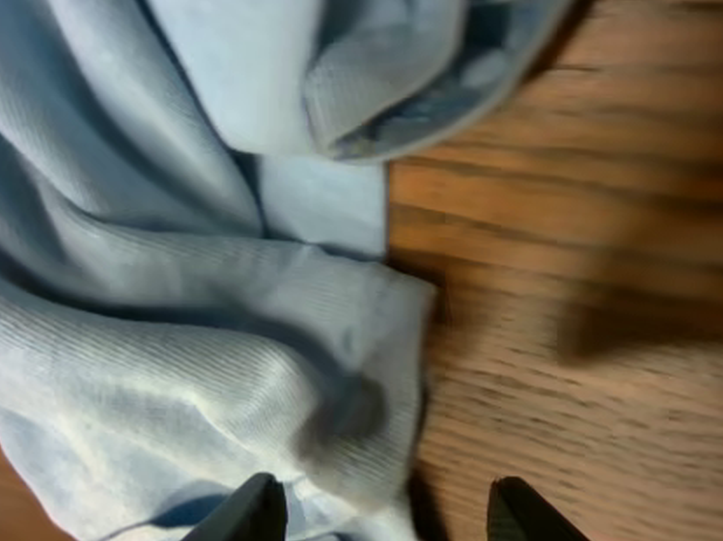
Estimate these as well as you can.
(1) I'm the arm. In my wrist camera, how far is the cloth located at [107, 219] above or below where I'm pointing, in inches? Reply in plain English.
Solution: I'd say 1.6 inches up.
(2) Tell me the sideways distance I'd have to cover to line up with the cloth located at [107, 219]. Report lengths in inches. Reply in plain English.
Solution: Close to 2.1 inches left.
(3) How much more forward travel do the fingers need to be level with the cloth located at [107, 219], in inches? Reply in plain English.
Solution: 1.3 inches from the fingertips.
